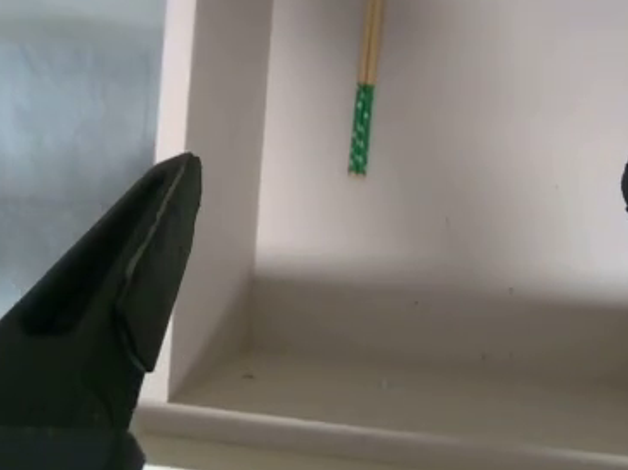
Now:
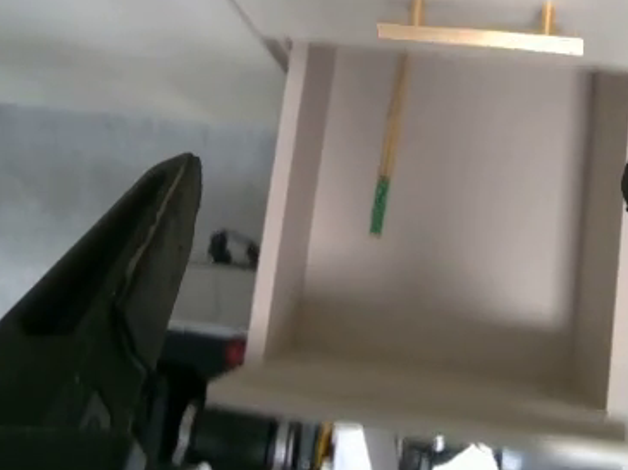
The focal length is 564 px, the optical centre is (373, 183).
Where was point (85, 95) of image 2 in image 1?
out of view
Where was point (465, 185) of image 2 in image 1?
[494, 90]
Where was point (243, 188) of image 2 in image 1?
hidden
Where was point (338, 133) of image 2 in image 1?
[292, 21]
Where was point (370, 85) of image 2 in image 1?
out of view
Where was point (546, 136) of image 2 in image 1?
[619, 6]
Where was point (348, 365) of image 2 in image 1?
[322, 381]
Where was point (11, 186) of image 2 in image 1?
out of view
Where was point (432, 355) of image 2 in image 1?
[455, 354]
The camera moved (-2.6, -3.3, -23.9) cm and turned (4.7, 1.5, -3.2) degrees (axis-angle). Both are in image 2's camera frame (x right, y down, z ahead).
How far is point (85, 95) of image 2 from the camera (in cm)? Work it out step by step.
In image 1: out of view, so can't triangulate
Estimated depth ≈ 87.1 cm
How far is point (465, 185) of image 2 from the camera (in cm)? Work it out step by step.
In image 1: (494, 90)
Lens distortion: small
Corrected for the turn = (494, 90) rotated by (-4.7, -1.5, 3.2) degrees = (481, 144)
Disparity in y = 144 − 185 = -41 px
Pixels from centre = 144 − 183 = -39 px
Depth = (focal length × move down − pixels from centre × move ahead) / disparity = (564 × (-3.3) − (-39) × (-23.9)) / (-41) = (-1861.2 − 932.1) / (-41) = -2793.3 / (-41) = 68.1 cm
